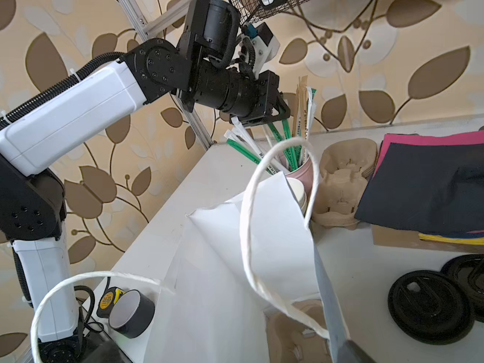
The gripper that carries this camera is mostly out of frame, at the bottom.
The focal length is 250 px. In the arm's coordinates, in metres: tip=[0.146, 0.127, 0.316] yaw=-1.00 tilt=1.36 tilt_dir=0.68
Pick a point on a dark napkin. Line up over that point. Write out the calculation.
Dark napkin: at (438, 188)
Where the gripper would land: below the picture
Error right in the picture ≈ 0.227 m
Error up in the picture ≈ 0.249 m
Picture right, in the arm's axes = (cos(yaw), sin(yaw)) = (cos(-1.00), sin(-1.00)) = (0.540, -0.841)
Picture up, in the arm's axes = (-sin(yaw), cos(yaw)) = (0.841, 0.540)
Move = error right · picture right + error up · picture up = 0.227 · (0.540, -0.841) + 0.249 · (0.841, 0.540) = (0.332, -0.056) m
Target = tip + move = (0.146, 0.127) + (0.332, -0.056) = (0.478, 0.071) m
Distance to move = √(0.332² + (-0.056)²) = 0.337 m
Lined up before the move (within 0.02 m)? 0.337 ≥ 0.02, so no
